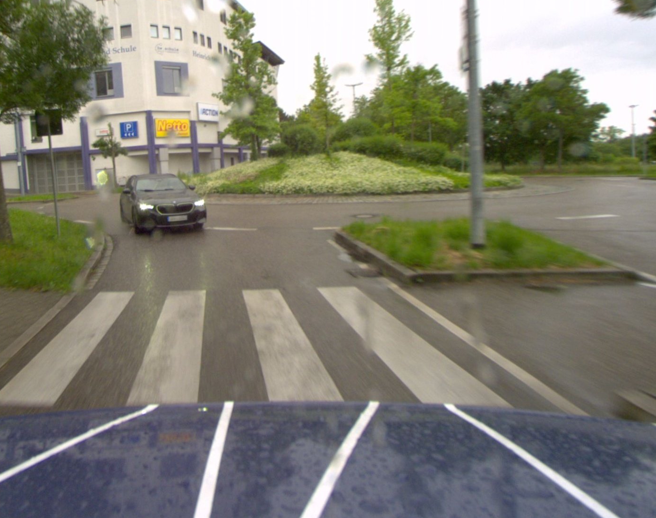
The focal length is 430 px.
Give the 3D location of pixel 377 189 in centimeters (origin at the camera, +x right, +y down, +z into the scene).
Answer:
(182, -280, 1784)

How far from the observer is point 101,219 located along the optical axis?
14.0m

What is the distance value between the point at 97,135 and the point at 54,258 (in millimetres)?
38574

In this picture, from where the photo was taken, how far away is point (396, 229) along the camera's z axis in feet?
29.7

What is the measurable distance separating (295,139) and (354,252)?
53.7ft

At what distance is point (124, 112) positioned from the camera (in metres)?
38.2

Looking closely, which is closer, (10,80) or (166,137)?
(10,80)

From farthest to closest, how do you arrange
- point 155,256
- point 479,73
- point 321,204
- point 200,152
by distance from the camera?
point 200,152 > point 321,204 > point 155,256 > point 479,73

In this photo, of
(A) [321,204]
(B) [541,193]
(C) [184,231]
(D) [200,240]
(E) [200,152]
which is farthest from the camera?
(E) [200,152]

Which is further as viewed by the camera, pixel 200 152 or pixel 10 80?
pixel 200 152

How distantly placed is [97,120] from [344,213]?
121 feet

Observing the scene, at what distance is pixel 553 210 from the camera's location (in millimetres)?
13403

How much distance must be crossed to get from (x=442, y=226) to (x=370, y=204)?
5.55 metres

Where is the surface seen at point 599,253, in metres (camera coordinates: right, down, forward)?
(4.19, -0.18, 8.17)

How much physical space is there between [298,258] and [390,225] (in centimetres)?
248

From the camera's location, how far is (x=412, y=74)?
23.1 metres

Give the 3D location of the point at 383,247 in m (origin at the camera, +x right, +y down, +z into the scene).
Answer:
(0.82, -0.21, 7.41)

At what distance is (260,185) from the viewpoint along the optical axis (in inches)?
720

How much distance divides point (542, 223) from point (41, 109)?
1122 cm

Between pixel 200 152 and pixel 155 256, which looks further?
pixel 200 152

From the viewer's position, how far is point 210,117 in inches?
1744

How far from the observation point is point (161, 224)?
33.2 ft

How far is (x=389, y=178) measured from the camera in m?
18.5
